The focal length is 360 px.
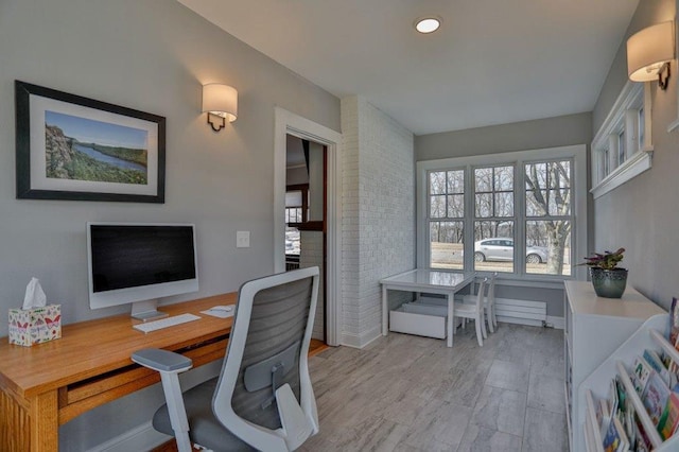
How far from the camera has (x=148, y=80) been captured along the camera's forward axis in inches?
81.6

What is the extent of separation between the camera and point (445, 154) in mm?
5109

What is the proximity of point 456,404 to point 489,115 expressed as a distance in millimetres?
3357

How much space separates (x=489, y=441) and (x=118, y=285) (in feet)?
7.22

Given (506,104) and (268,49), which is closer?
(268,49)

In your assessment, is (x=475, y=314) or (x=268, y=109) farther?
(x=475, y=314)

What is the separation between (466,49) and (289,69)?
147 cm

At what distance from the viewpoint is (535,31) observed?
2529mm

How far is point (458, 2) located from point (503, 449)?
2.66 meters

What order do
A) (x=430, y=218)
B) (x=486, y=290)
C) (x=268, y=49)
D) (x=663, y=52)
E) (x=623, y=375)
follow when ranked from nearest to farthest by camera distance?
(x=623, y=375)
(x=663, y=52)
(x=268, y=49)
(x=486, y=290)
(x=430, y=218)

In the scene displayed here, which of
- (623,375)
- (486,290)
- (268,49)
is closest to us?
(623,375)

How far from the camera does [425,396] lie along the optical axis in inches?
105

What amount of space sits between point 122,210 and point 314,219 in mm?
2272

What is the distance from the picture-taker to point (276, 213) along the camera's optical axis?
295 centimetres

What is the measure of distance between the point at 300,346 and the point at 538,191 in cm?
421

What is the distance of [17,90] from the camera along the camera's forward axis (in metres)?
1.56

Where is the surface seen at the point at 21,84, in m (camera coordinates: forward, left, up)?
(1.58, 1.40, 0.62)

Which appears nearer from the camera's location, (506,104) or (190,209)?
(190,209)

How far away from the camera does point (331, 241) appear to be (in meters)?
3.78

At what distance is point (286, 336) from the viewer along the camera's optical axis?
1453mm

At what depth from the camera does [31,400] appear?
1076 millimetres

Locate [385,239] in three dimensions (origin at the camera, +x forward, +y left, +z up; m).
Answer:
(4.32, -0.56, -0.16)

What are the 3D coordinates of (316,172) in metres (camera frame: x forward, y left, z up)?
(4.02, 0.26, 0.60)
